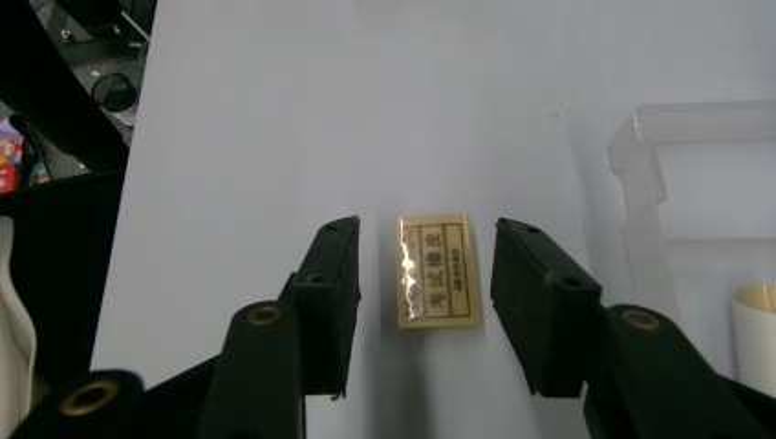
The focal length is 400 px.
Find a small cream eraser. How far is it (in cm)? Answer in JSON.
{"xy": [434, 260], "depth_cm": 11.6}
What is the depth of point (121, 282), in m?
0.14
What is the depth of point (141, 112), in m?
0.16
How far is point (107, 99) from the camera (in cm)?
91.9
